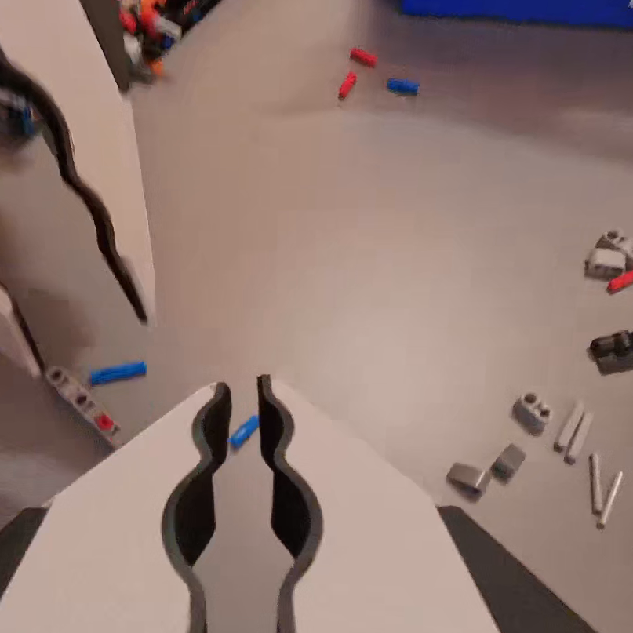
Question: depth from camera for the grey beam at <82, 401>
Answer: Around 25.4 cm.

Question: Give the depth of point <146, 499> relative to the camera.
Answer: Roughly 8.9 cm.

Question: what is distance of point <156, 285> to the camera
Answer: 29.1 cm.

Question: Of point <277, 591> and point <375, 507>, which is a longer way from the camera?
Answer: I think point <277, 591>.

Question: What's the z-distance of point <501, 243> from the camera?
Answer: 32.0 cm or so.

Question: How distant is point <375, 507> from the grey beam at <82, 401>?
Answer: Roughly 19.4 cm.

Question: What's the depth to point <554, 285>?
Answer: I'd estimate 31.0 cm.

